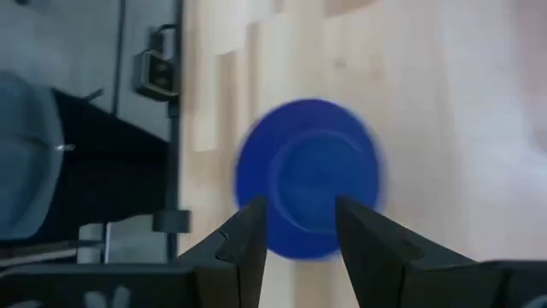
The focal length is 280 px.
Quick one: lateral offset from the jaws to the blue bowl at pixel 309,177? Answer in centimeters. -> right: 2.0 cm
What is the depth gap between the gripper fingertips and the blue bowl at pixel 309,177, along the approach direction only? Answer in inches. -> approx. 4.9 in
